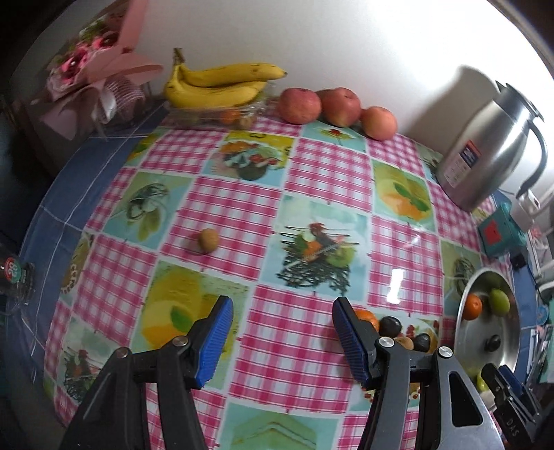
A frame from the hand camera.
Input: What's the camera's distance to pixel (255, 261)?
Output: About 9.1 inches
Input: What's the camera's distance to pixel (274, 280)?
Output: About 8.8 inches
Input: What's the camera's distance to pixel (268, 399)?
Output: About 6.6 inches
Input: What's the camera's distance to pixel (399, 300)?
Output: About 8.6 inches
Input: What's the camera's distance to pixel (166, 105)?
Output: About 11.0 inches
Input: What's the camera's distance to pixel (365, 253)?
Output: About 9.6 inches
